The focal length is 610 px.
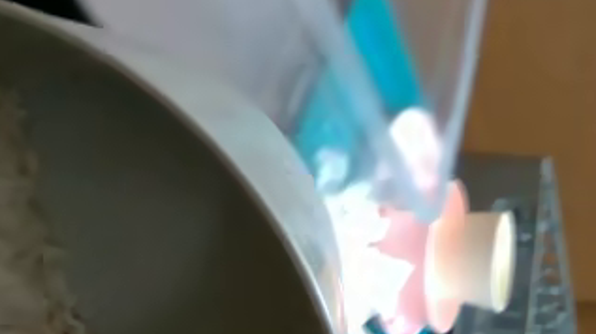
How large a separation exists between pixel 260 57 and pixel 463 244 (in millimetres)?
220

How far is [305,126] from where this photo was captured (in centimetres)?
35.6

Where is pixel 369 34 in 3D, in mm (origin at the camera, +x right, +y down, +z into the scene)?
(54, -99, 453)

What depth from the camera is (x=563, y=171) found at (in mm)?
857

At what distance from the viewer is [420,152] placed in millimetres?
286

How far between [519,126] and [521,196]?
20.3cm

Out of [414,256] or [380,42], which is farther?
[380,42]

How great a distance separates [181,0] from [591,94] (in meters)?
0.606

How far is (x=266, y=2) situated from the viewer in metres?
0.329

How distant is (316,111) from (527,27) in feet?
1.327

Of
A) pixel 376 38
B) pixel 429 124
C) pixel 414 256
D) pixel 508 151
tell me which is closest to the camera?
pixel 429 124

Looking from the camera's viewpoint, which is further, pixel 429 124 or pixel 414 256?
pixel 414 256

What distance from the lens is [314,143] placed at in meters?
0.367

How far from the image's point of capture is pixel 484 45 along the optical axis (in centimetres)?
71.0

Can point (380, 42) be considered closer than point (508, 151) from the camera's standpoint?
Yes

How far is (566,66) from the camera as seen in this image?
0.694 m

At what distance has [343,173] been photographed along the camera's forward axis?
0.340m

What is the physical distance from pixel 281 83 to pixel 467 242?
197 millimetres

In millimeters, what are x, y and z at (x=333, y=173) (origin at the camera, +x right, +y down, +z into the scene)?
(20, 3, 336)

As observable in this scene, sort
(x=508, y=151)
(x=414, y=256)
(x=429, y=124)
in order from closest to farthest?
(x=429, y=124), (x=414, y=256), (x=508, y=151)

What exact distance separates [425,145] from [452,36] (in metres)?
0.076

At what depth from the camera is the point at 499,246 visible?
0.440 m

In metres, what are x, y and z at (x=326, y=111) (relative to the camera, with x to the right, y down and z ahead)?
(0.018, -0.035, 0.387)
